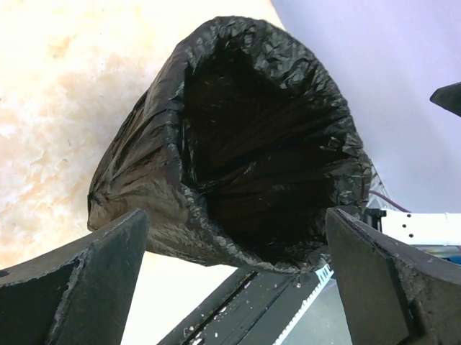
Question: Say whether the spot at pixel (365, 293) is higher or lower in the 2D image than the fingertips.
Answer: lower

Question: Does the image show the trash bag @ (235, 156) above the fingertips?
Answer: yes

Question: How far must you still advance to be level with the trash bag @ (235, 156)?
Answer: 24 centimeters

